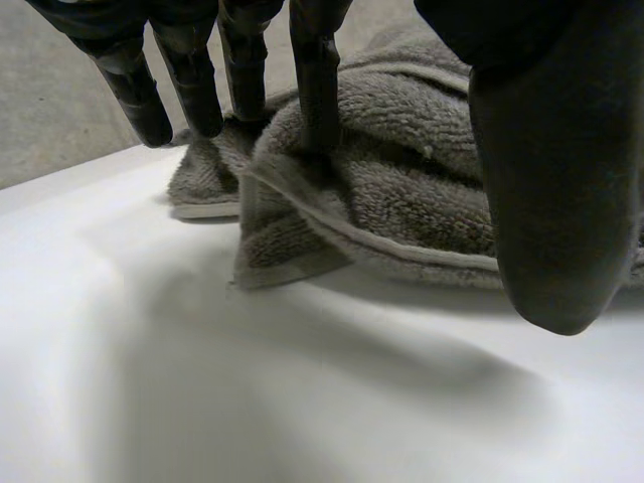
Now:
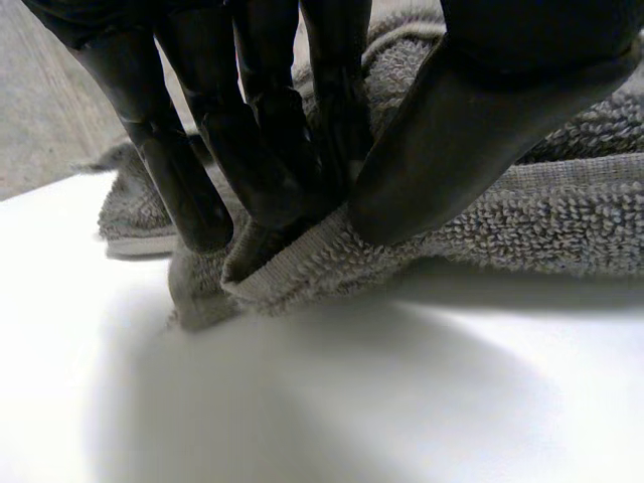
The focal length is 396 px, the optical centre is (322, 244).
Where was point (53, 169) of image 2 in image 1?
[87, 149]
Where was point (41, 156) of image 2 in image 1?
[77, 136]
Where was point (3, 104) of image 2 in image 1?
[44, 84]
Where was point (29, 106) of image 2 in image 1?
[67, 87]
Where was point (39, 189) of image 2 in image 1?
[75, 168]
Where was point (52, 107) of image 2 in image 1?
[88, 88]
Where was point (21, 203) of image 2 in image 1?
[59, 180]
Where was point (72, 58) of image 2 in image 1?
hidden
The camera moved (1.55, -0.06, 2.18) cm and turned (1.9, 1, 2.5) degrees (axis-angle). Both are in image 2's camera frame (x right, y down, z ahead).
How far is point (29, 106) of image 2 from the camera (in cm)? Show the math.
In image 1: (67, 87)
Lens distortion: small
Corrected for the turn = (67, 87) rotated by (-1.9, -1, -2.5) degrees = (54, 112)
Shift in x = 54 - 29 = 25 px
Pixels from centre = 54 - 322 = -268 px
Depth = (focal length × move right - pixels from centre × move ahead) / shift = (396 × 1.55 - (-268) × 2.18) / 25 = (613.8 - (-584.24)) / 25 = 1198.04 / 25 = 47.9 cm
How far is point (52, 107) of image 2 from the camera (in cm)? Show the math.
In image 1: (88, 88)
Lens distortion: small
Corrected for the turn = (88, 88) rotated by (-1.9, -1, -2.5) degrees = (75, 112)
Shift in x = 75 - 52 = 23 px
Pixels from centre = 75 - 322 = -247 px
Depth = (focal length × move right - pixels from centre × move ahead) / shift = (396 × 1.55 - (-247) × 2.18) / 23 = (613.8 - (-538.46)) / 23 = 1152.26 / 23 = 50.1 cm
